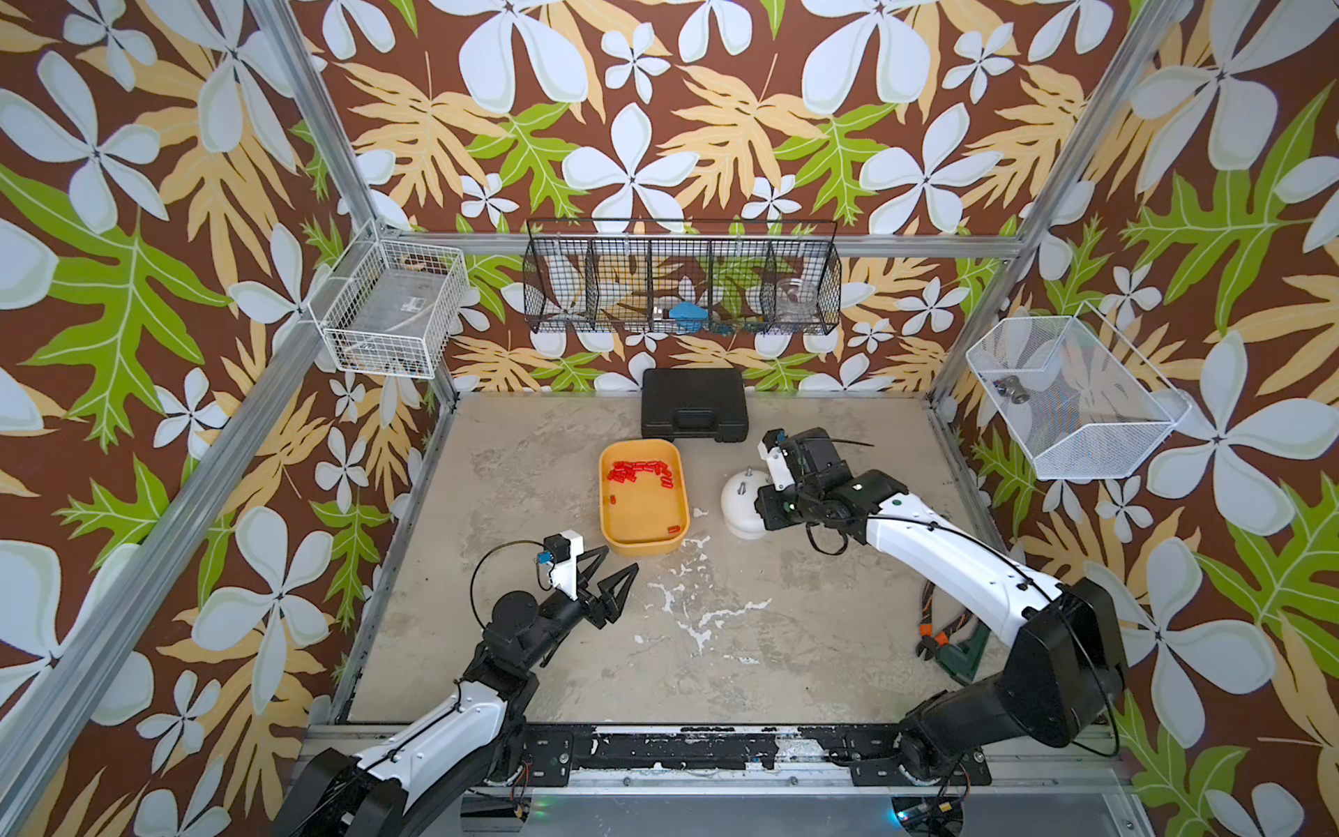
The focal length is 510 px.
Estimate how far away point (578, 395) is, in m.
1.276
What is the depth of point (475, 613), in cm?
60.3
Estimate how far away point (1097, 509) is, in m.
0.799
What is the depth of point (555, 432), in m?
1.157
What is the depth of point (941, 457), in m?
1.132
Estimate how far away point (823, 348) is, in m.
1.168
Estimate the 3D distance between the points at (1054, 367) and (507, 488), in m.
1.050
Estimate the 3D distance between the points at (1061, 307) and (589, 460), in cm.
91.7
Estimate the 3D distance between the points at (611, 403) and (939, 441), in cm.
76.7
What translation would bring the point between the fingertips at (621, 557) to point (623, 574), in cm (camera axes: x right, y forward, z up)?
0.8, -5.1, -1.3
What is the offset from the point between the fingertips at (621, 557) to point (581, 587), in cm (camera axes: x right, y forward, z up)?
-5.2, -6.6, -2.9
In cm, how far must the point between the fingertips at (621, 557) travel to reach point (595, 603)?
10.3
